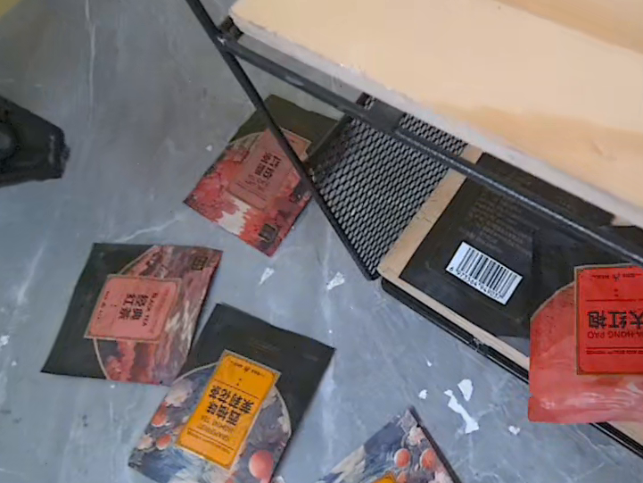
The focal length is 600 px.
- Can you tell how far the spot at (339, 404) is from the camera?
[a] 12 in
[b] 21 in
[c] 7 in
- a
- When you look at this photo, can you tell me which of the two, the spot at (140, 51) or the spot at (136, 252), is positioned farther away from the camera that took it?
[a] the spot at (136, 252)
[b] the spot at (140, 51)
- b
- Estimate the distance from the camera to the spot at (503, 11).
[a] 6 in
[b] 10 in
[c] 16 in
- a
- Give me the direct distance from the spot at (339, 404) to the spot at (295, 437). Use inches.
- 1 in
